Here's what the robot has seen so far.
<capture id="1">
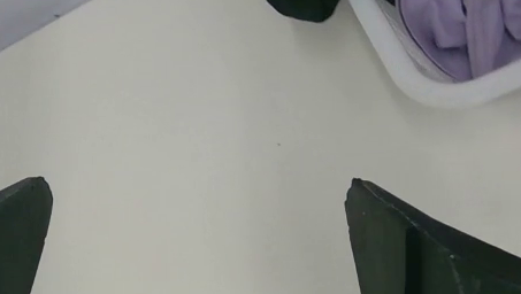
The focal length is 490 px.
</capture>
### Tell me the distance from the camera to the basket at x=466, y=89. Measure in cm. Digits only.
27.1

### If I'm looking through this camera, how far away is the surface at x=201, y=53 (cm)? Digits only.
49.8

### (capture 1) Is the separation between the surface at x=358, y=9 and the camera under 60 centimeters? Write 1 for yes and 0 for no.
1

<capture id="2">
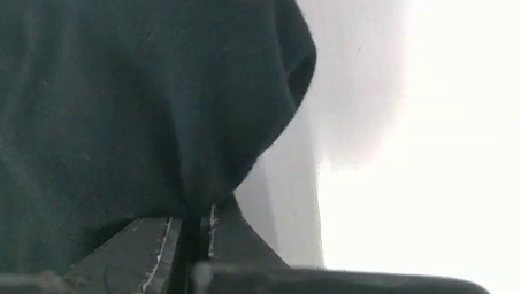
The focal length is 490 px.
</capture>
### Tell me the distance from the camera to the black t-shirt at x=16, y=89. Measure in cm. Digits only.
16.5

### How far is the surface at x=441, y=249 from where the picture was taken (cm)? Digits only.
17.1

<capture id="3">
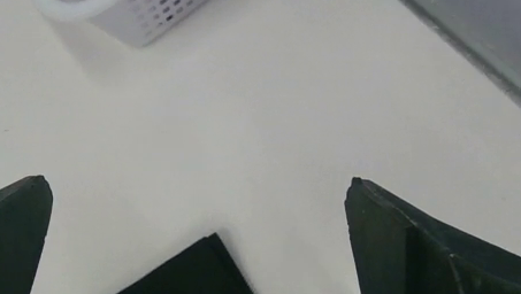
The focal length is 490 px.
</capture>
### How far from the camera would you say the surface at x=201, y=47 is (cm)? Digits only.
40.4

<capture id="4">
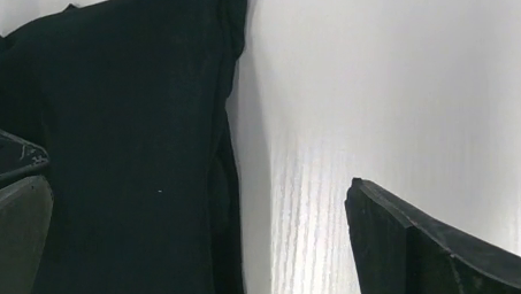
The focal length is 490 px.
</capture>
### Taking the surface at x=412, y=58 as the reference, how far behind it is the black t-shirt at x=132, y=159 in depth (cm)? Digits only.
6.4

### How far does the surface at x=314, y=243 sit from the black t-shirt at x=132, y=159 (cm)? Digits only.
13.8

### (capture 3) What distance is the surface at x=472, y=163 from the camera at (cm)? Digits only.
33.7

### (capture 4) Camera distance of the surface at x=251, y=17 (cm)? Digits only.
31.9

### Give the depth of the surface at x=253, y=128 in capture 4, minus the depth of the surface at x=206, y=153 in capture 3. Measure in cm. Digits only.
-5.1

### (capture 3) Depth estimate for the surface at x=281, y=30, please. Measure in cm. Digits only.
39.9

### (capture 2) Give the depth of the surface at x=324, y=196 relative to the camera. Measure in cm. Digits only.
18.1

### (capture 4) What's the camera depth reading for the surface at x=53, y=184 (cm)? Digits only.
36.8

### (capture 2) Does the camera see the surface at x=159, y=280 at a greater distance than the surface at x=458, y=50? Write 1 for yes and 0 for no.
0

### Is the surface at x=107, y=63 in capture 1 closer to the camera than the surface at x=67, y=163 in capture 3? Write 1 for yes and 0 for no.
0

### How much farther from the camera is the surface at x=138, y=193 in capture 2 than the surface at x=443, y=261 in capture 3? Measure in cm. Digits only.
4.9

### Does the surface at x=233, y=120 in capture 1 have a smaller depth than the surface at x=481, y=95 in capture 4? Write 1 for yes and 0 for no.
0

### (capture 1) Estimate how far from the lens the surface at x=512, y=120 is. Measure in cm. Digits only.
35.9

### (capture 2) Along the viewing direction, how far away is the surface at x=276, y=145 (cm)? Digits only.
18.2

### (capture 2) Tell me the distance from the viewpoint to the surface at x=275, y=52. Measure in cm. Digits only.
13.7

